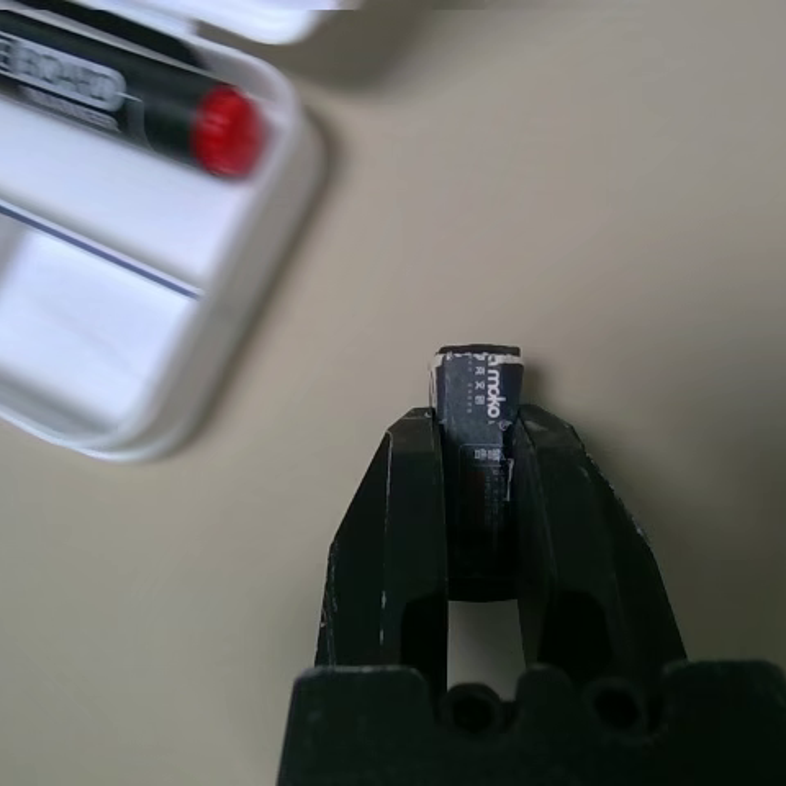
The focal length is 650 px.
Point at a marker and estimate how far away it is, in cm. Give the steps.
Pixel: (172, 110)
Edge pixels: (70, 120), (99, 41)
Size in pixels = √((99 − 70)² + (120 − 41)²) = 84 px
True size ≈ 1.8 cm
Distance from the camera = focal length × true size ÷ size in pixels = 650 × 1.8 ÷ 84 = 13.9 cm
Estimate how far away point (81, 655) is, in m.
0.13
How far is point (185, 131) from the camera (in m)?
0.13
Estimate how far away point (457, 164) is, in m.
0.14
